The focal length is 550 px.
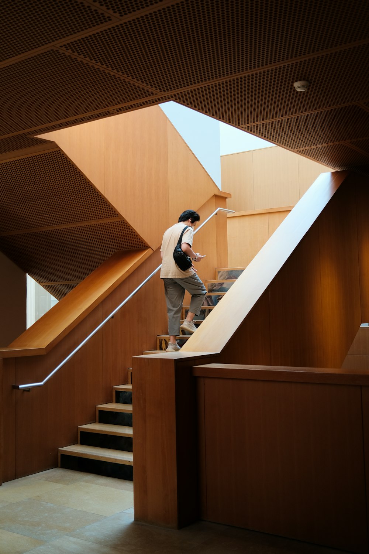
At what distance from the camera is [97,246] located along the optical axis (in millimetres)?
6707

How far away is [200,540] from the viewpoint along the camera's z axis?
10.6 ft

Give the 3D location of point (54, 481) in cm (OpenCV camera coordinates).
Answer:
(-111, 174, 467)

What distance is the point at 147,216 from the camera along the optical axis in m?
6.47

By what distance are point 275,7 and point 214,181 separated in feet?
16.8

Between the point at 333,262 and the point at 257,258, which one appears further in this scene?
the point at 333,262

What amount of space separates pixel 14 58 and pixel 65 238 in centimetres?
368

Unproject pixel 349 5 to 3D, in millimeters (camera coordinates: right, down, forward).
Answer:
(820, -1344, 2723)

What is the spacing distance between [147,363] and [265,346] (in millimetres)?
1282

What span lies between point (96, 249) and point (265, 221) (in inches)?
147

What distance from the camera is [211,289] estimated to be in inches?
282

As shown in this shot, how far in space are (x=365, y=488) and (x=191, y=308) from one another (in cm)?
325

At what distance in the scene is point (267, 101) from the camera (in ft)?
13.2

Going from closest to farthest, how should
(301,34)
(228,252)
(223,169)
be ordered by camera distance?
(301,34) → (228,252) → (223,169)

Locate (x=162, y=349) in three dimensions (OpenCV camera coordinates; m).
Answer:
(-0.26, 0.85, 6.39)

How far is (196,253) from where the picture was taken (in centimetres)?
665

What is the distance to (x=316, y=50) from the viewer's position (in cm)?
319

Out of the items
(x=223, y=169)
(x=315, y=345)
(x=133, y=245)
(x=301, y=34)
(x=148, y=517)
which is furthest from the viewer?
(x=223, y=169)

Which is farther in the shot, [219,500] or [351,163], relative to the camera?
[351,163]

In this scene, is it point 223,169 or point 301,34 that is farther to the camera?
point 223,169

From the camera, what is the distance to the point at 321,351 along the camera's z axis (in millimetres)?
5520

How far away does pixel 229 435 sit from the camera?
347 cm

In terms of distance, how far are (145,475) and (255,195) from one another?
27.4ft
